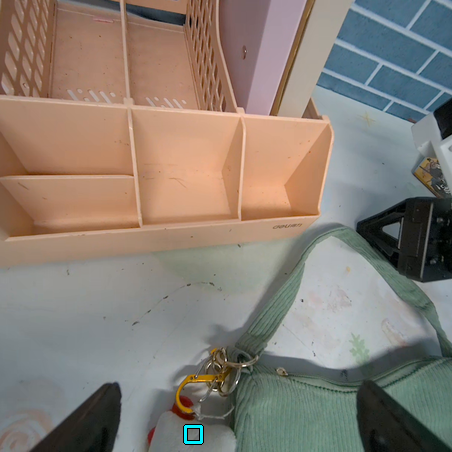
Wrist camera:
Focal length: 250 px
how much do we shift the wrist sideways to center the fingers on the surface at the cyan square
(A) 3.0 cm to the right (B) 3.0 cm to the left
B
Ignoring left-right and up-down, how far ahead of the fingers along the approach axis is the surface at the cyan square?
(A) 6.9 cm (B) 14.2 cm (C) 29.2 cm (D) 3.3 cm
D
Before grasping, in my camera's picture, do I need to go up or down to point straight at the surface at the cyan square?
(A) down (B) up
A
